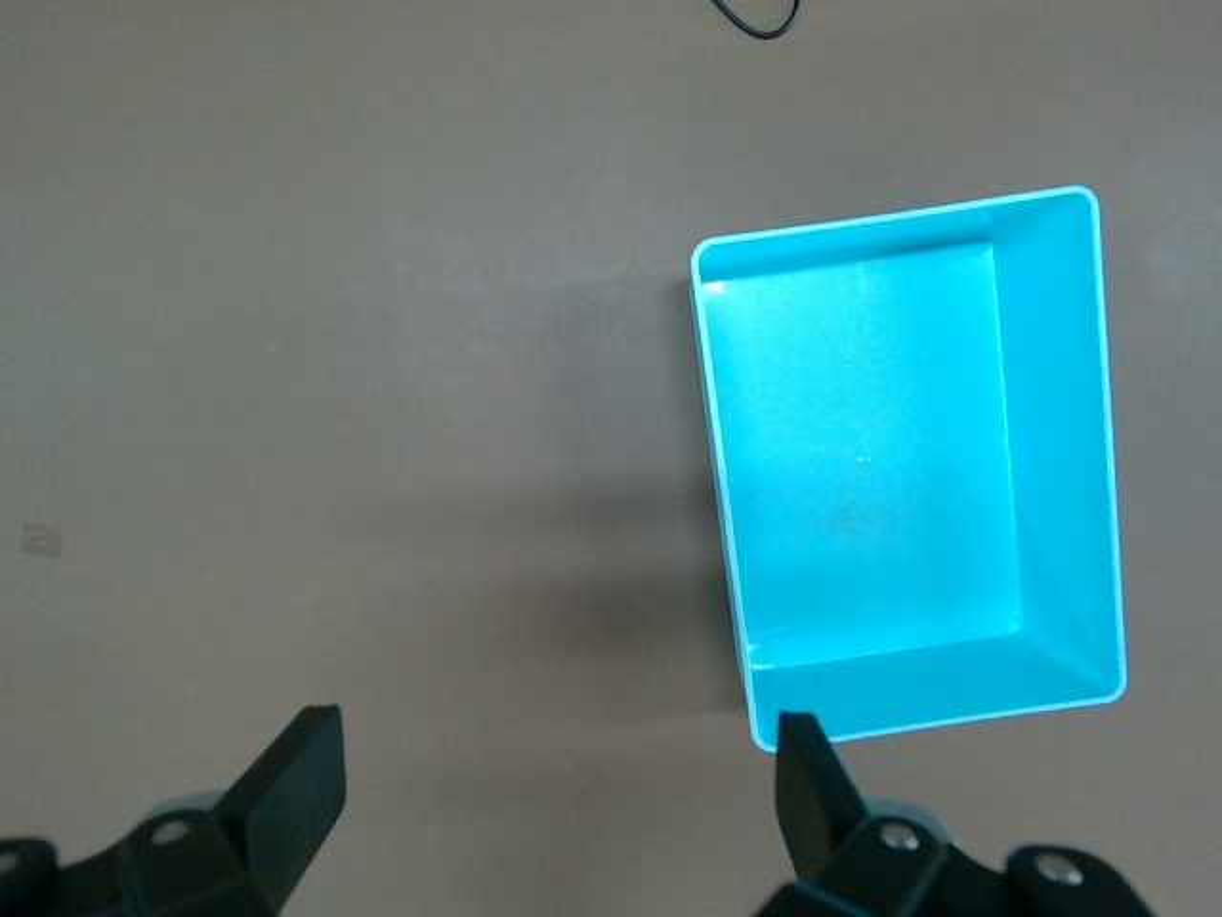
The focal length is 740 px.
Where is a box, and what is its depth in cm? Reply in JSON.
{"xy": [869, 480], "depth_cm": 54.7}
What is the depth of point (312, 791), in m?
0.14
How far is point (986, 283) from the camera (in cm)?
53.1
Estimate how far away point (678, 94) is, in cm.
51.8
